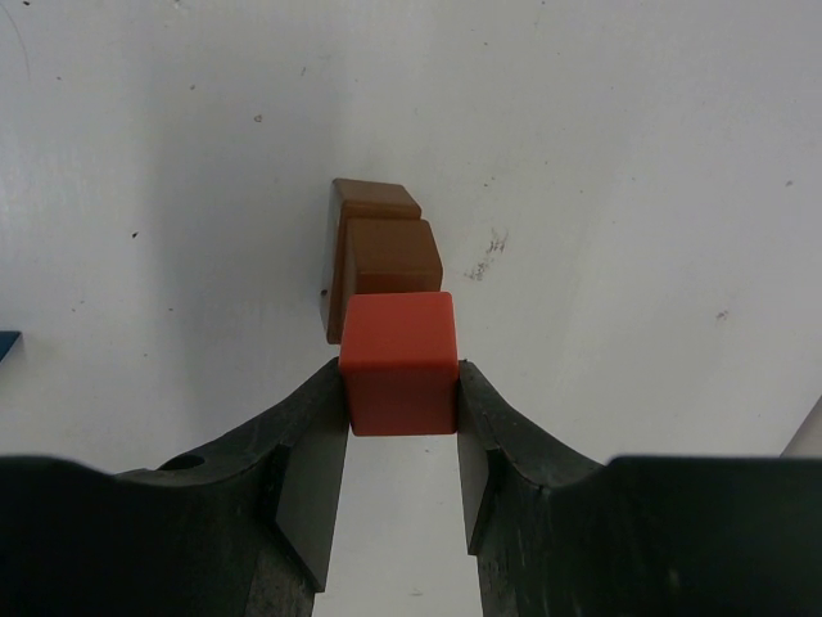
(1) How much jaw opening does the red cube at (401, 364) require in inches? Just the number.
Solution: 1.2
(2) Range to the red cube at (401, 364) in inches? Just the number.
Solution: 5.0
